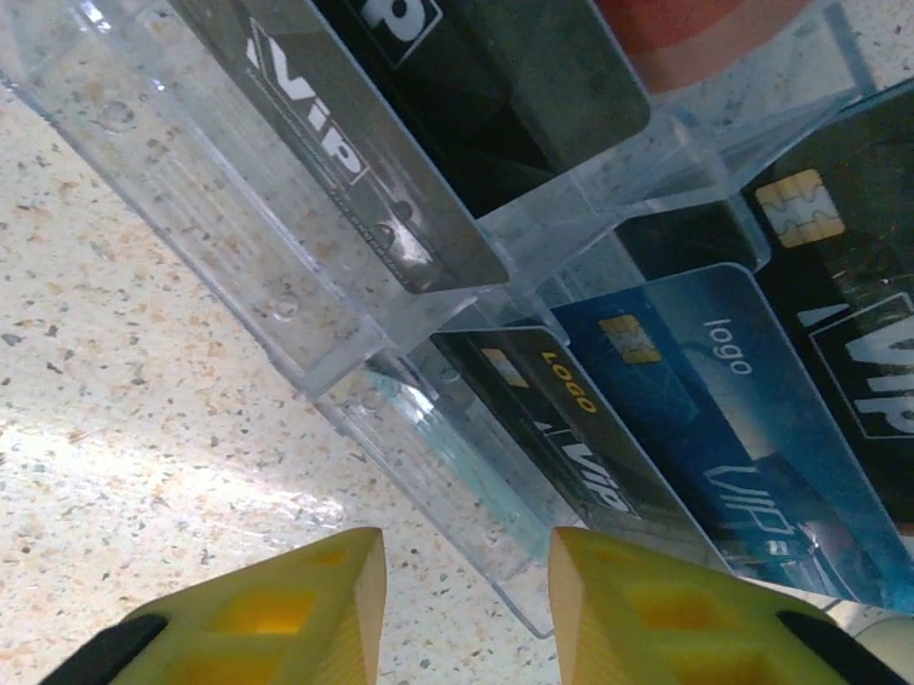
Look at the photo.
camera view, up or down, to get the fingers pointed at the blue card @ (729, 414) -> Up
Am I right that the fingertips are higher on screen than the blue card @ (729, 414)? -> No
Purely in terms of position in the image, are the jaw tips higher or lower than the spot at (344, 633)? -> Higher
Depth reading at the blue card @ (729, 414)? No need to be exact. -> 10 centimeters
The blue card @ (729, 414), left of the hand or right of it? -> Right
